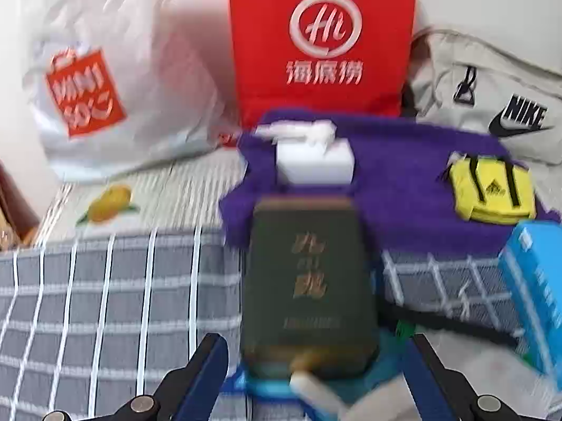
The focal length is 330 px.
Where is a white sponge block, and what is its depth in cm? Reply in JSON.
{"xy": [316, 161], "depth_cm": 32.7}
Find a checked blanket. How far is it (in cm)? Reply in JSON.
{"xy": [83, 312], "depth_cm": 22.8}
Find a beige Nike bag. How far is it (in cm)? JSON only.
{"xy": [495, 101], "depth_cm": 38.2}
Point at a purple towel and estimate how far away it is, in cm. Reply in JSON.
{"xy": [405, 185], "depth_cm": 35.4}
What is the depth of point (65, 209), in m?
0.318
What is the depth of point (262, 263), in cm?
20.3
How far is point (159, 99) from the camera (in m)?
0.288
